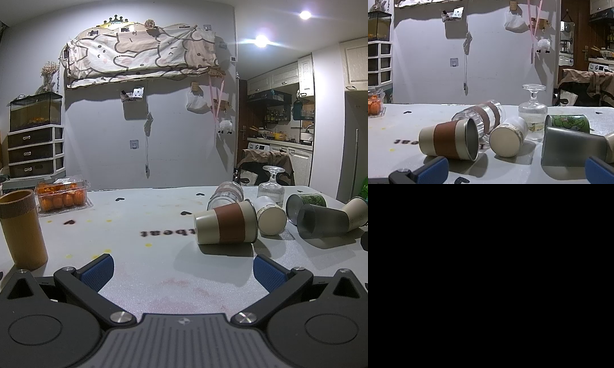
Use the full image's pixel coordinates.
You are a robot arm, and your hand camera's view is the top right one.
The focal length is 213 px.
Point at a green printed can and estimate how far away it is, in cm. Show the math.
Position in the image: (568, 122)
Edge pixels: (547, 118), (589, 124)
Span in pixels = sqrt((589 - 547)**2 + (124 - 118)**2) = 42 px
Actual span ~ 8.9 cm
Distance = focal length * actual span / span in pixels = 213 * 8.9 / 42 = 45.1 cm
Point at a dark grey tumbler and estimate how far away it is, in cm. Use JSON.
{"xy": [571, 146], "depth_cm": 35.5}
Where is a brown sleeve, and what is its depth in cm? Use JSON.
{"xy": [448, 139], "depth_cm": 35.1}
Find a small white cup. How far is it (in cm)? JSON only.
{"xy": [508, 140], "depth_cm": 39.6}
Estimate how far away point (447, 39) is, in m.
1.272
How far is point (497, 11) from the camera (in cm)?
124.7
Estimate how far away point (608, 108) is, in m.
0.795
